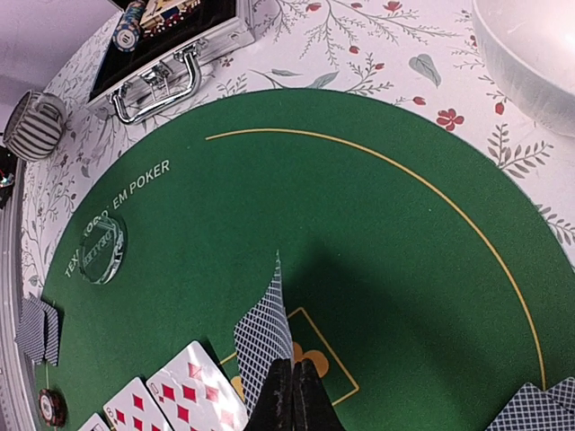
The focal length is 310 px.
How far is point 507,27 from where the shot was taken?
0.129 meters

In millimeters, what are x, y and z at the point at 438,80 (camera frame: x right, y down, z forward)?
(100, -89, 174)

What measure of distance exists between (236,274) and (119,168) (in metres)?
0.172

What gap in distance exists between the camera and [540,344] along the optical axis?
0.108m

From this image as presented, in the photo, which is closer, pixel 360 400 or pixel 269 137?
pixel 360 400

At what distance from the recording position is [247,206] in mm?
193

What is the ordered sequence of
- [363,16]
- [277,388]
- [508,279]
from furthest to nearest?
[363,16] → [508,279] → [277,388]

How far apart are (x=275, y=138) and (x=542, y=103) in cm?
16.2

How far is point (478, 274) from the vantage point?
133 mm

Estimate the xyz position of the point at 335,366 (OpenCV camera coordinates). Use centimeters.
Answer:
(2.4, 7.9, 14.4)

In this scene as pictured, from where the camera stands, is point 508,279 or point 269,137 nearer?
point 508,279

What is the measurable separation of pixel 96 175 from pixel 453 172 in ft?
1.050

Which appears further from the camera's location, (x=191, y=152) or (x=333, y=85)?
(x=191, y=152)

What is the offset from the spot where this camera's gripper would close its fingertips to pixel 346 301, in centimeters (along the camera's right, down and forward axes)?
(2.9, -0.7, 6.0)

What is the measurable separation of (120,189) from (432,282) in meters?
0.255

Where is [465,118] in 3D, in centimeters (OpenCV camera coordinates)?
(10.9, -5.9, 16.1)

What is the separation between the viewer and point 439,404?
0.119 meters

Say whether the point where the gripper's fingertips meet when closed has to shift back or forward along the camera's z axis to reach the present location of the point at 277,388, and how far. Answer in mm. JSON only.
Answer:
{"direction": "back", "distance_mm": 20}

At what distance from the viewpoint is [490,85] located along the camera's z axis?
15.9 centimetres

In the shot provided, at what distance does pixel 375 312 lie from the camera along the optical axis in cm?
14.6

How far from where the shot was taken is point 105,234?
8.91 inches

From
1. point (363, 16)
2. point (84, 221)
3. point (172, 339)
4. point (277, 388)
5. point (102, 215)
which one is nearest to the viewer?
point (277, 388)

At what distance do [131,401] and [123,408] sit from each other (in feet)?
0.044

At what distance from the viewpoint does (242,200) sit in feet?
0.644

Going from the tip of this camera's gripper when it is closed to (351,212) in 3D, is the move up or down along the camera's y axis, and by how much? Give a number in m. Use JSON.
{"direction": "up", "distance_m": 0.053}

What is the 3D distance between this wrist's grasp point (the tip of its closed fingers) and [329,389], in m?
0.065

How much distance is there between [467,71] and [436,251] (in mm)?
127
